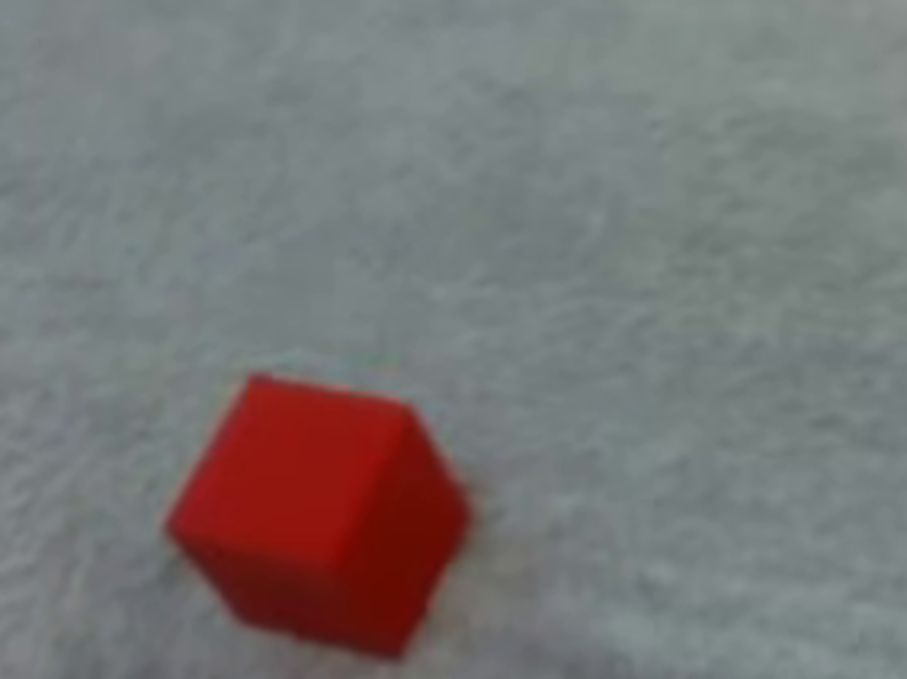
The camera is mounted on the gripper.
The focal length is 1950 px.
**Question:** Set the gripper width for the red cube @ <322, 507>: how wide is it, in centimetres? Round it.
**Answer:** About 5 centimetres.

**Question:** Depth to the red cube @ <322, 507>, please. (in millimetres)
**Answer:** 350 millimetres from the camera.

